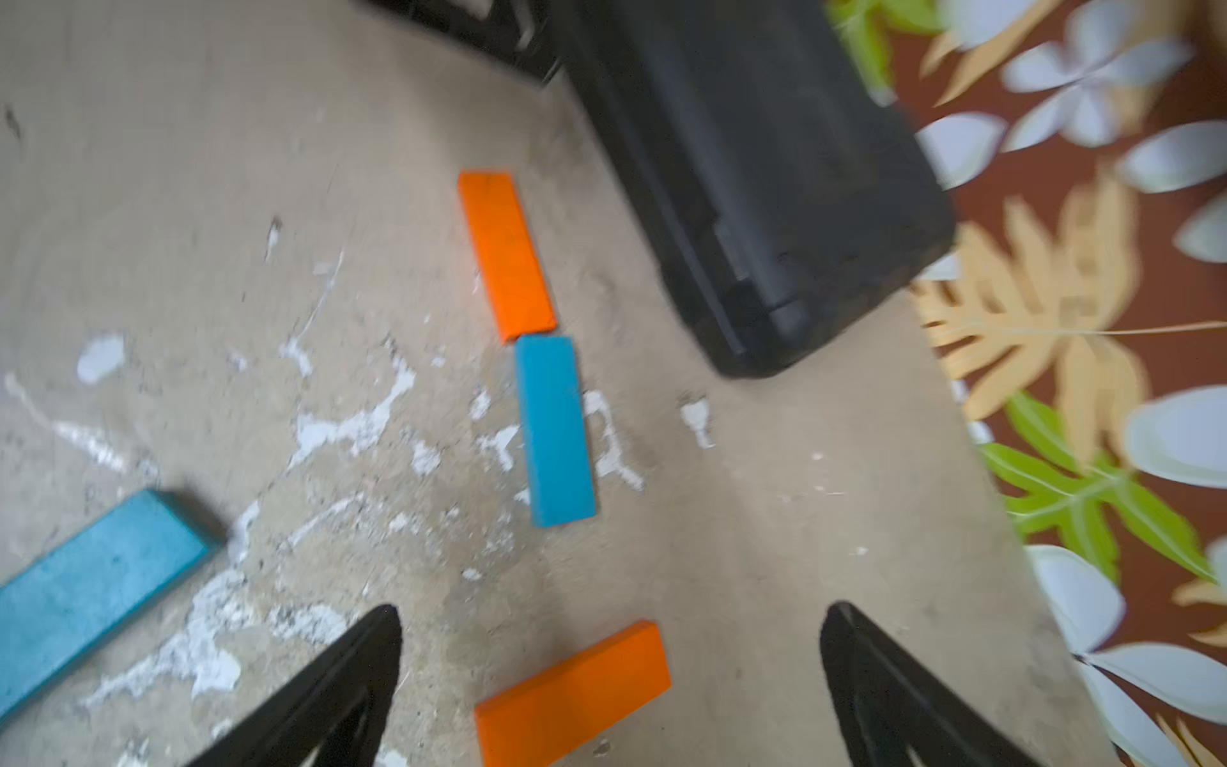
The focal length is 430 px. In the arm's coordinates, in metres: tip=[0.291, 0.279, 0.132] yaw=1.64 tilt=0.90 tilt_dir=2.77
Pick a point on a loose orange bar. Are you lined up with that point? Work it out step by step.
Loose orange bar: pixel (574, 691)
Going straight down, the gripper lands at: (487, 580)
Gap right in the image ≈ 0.040 m
Gap up in the image ≈ -0.043 m
Image right, in the arm's axes = (cos(yaw), sin(yaw)) = (cos(1.64), sin(1.64)) = (-0.069, 0.998)
Image up, in the arm's axes = (-sin(yaw), cos(yaw)) = (-0.998, -0.069)
Move = gap right · image right + gap up · image up = 0.040 · (-0.069, 0.998) + (-0.043) · (-0.998, -0.069) = (0.040, 0.043) m
New position = tip + move = (0.291, 0.279) + (0.040, 0.043) = (0.331, 0.322) m
Distance to move = √(0.040² + 0.043²) = 0.059 m
Lined up (within 0.02 m)? 0.059 ≥ 0.02, so no
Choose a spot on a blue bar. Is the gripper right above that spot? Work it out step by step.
Blue bar: pixel (553, 433)
Going straight down, the gripper lands at: (487, 580)
Gap right in the image ≈ 0.022 m
Gap up in the image ≈ 0.064 m
Image right, in the arm's axes = (cos(yaw), sin(yaw)) = (cos(1.64), sin(1.64)) = (-0.069, 0.998)
Image up, in the arm's axes = (-sin(yaw), cos(yaw)) = (-0.998, -0.069)
Move = gap right · image right + gap up · image up = 0.022 · (-0.069, 0.998) + 0.064 · (-0.998, -0.069) = (-0.065, 0.018) m
New position = tip + move = (0.291, 0.279) + (-0.065, 0.018) = (0.226, 0.297) m
Distance to move = √((-0.065)² + 0.018²) = 0.067 m
Lined up (within 0.02 m)? 0.067 ≥ 0.02, so no
